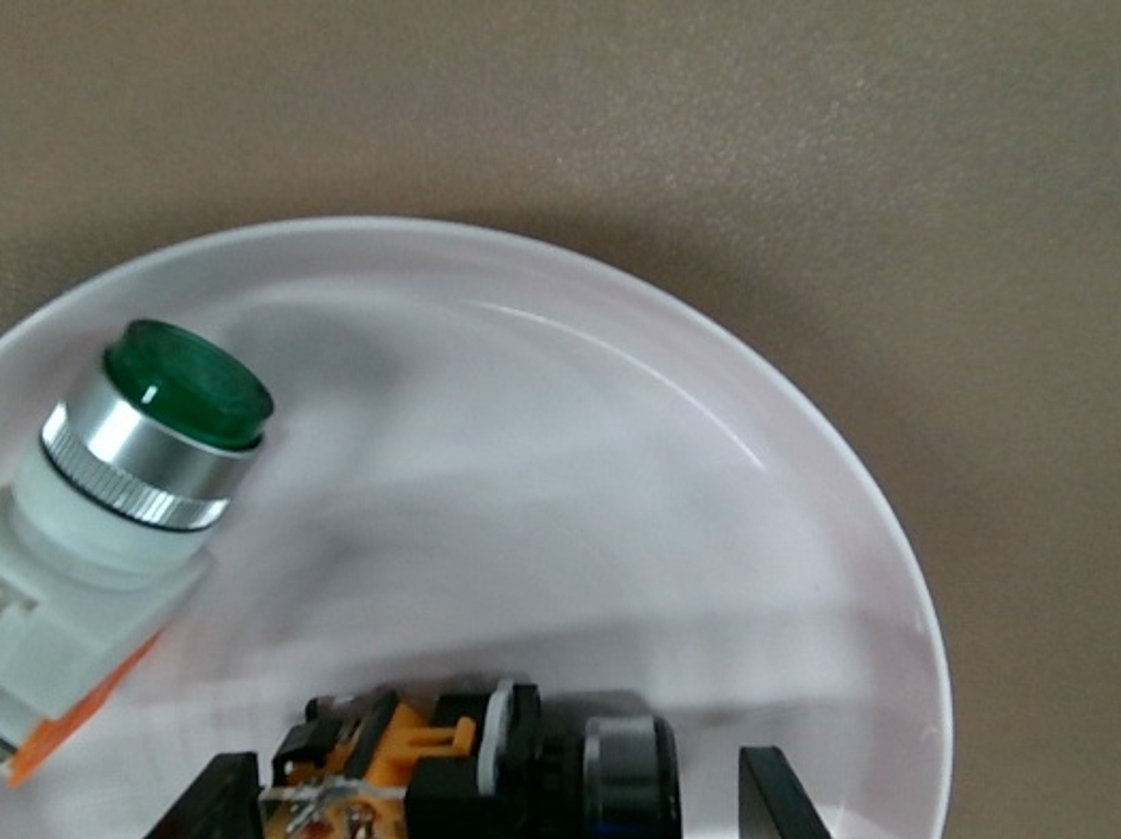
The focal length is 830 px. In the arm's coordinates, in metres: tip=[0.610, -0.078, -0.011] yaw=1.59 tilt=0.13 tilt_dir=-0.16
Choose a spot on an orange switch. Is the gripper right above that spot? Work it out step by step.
Orange switch: pixel (475, 816)
Spot straight below the gripper: (498, 765)
Error right in the picture ≈ -0.001 m
Error up in the picture ≈ 0.015 m (measured parallel to the ground, though from here the point appears below the landing spot)
Picture right, in the arm's axes = (cos(yaw), sin(yaw)) = (cos(1.59), sin(1.59)) = (-0.019, 1.000)
Picture up, in the arm's axes = (-sin(yaw), cos(yaw)) = (-1.000, -0.019)
Move = error right * picture right + error up * picture up = -0.001 * (-0.019, 1.000) + 0.015 * (-1.000, -0.019) = (-0.015, -0.001) m
New position = tip + move = (0.610, -0.078) + (-0.015, -0.001) = (0.595, -0.079) m
Length of the move = sqrt((-0.015)^2 + (-0.001)^2) = 0.015 m
Lined up (within 0.02 m)? 0.015 < 0.02, so yes
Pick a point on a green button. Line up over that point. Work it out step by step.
Green button: pixel (90, 536)
Spot straight below the gripper: (498, 765)
Error right in the picture ≈ -0.052 m
Error up in the picture ≈ 0.061 m
Picture right, in the arm's axes = (cos(yaw), sin(yaw)) = (cos(1.59), sin(1.59)) = (-0.019, 1.000)
Picture up, in the arm's axes = (-sin(yaw), cos(yaw)) = (-1.000, -0.019)
Move = error right * picture right + error up * picture up = -0.052 * (-0.019, 1.000) + 0.061 * (-1.000, -0.019) = (-0.060, -0.053) m
New position = tip + move = (0.610, -0.078) + (-0.060, -0.053) = (0.550, -0.131) m
Length of the move = sqrt((-0.060)^2 + (-0.053)^2) = 0.080 m
Already lined up (within 0.02 m)? 0.080 >= 0.02, so no
